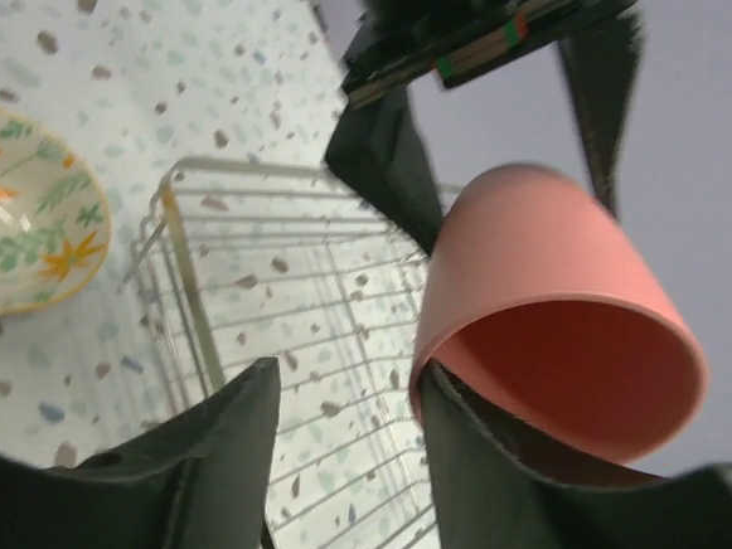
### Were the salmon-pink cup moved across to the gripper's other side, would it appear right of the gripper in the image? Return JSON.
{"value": "no"}

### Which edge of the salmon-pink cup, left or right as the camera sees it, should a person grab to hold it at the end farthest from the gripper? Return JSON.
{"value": "right"}

